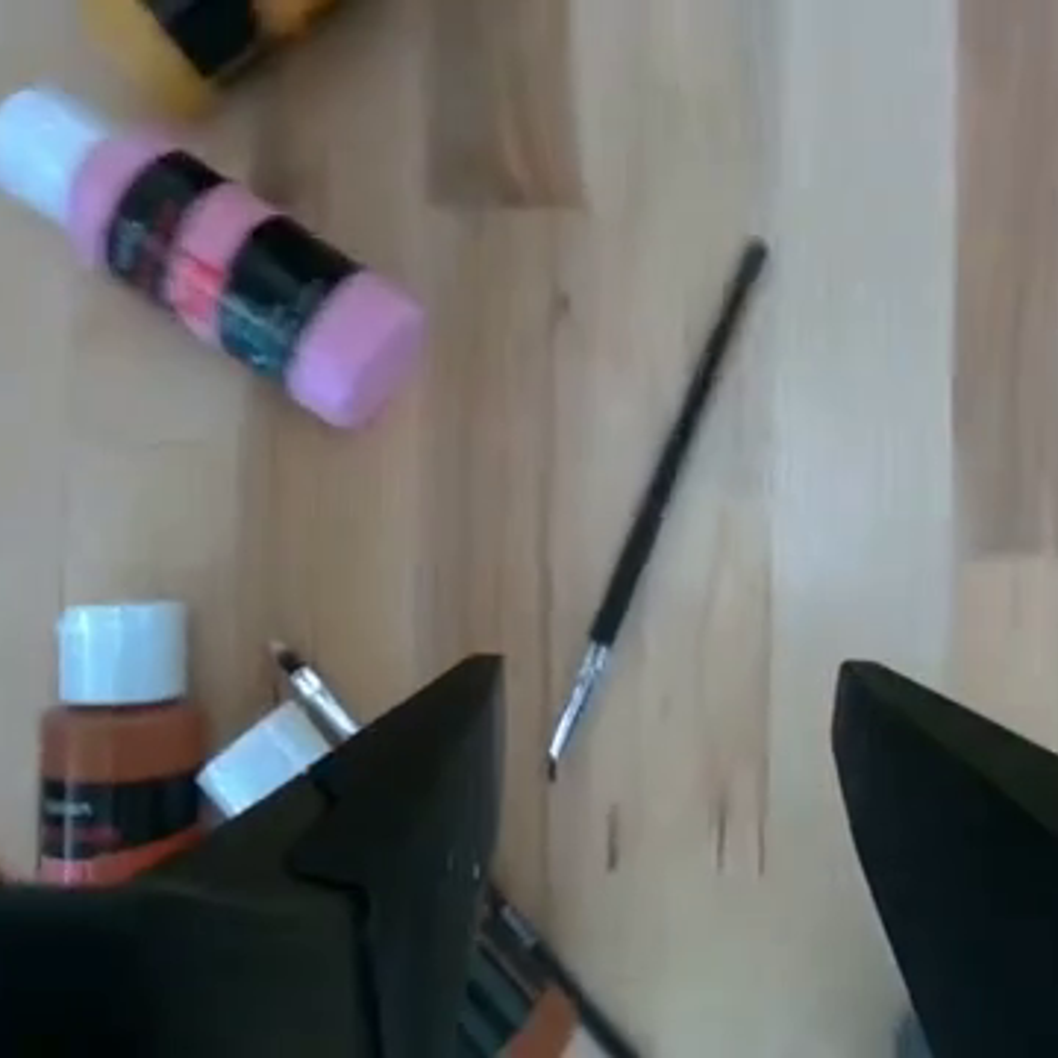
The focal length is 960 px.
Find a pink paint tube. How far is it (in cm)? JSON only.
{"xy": [207, 248], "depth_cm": 20.3}
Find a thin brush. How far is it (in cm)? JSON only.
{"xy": [656, 506], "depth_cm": 23.3}
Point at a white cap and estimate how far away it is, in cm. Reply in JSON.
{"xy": [121, 653], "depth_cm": 20.7}
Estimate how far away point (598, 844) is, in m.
0.234
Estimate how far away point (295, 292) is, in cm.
20.3
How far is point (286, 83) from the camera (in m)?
0.236
